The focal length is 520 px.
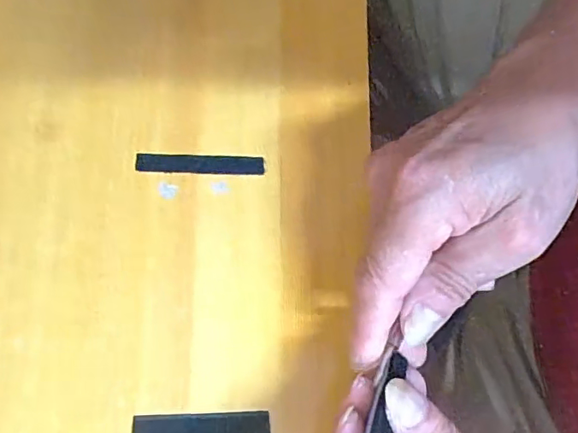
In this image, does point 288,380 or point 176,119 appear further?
point 176,119

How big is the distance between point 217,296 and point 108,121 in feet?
0.389

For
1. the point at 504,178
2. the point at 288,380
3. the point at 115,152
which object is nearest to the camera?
the point at 504,178

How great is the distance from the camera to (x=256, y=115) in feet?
0.987

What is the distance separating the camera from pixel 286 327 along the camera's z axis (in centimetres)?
27.4

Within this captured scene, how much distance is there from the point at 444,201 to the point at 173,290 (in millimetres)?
157

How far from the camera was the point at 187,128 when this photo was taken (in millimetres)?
299

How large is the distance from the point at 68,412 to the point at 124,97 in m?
0.175

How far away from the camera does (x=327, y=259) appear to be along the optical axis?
0.280m

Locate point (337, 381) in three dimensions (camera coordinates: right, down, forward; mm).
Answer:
(25, 86, 266)

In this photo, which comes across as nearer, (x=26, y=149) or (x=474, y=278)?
(x=474, y=278)

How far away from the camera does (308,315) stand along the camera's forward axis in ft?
0.902

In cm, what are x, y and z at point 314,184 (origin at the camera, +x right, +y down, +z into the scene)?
(1.4, -1.8, 28.7)

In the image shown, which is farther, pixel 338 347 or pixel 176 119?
pixel 176 119

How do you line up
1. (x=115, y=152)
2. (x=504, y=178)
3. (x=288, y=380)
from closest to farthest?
1. (x=504, y=178)
2. (x=288, y=380)
3. (x=115, y=152)

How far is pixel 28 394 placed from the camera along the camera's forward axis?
26.5 centimetres

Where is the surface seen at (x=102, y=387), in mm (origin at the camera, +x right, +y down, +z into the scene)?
(-98, 89, 265)

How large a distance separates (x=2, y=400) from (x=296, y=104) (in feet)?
0.737

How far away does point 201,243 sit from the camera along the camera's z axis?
0.933ft

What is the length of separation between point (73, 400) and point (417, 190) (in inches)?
8.09

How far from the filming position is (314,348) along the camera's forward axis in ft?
0.889

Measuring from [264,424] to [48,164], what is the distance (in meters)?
0.187

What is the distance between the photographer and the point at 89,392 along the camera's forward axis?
0.265 metres
